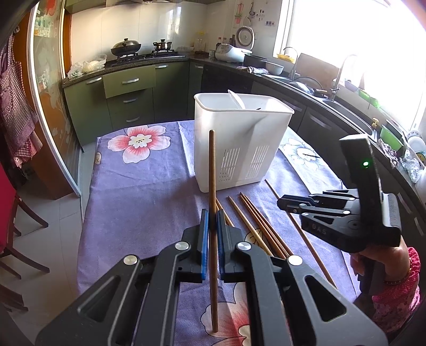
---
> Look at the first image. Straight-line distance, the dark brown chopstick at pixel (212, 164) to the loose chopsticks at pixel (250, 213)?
15.7 cm
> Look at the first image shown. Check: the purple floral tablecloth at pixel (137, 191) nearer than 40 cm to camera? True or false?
true
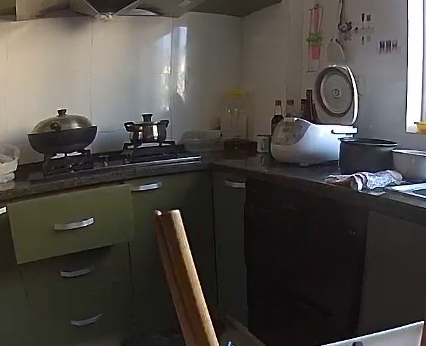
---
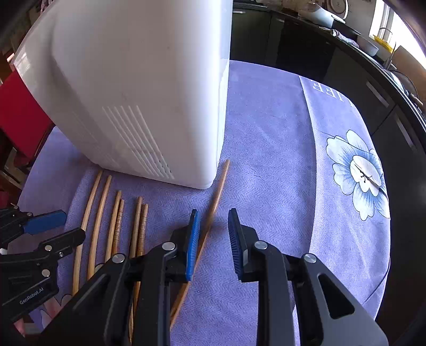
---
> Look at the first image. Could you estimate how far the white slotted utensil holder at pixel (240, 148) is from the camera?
23.1 cm
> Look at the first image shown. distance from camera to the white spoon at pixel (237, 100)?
21.4 cm
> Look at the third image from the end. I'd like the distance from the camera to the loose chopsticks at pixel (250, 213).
26.6 cm
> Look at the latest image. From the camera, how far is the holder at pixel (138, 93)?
5.4 cm
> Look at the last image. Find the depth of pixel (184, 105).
6.0 cm
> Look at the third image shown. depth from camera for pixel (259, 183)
15.1 cm
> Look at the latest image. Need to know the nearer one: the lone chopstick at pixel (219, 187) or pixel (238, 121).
the lone chopstick at pixel (219, 187)
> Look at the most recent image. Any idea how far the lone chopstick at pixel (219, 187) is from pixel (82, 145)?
13.4 cm
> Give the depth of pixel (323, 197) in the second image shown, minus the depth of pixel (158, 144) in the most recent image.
98.7 cm
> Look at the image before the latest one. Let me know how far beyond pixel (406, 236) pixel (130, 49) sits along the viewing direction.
124.6 cm
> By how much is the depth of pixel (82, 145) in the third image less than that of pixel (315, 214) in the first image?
3.6 cm
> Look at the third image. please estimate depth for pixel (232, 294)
10.7 cm
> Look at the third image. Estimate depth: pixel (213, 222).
13.6 cm
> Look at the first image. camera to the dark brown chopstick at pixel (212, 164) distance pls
14.4 cm
